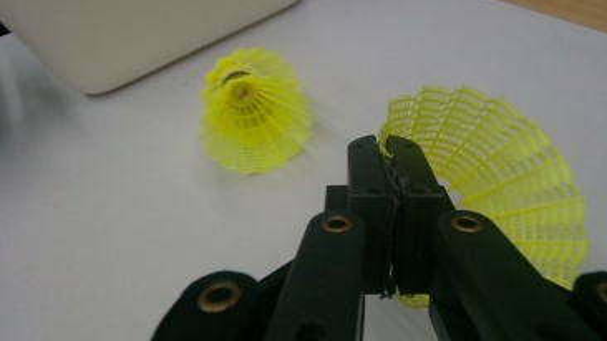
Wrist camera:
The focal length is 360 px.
The yellow plastic shuttlecock at pixel (257, 118) less wide than 39 millimetres? (Y/N) N
Estimate the camera's range to the yellow plastic shuttlecock at pixel (257, 118). Say it as you would aloud. Two hundred forty-nine millimetres
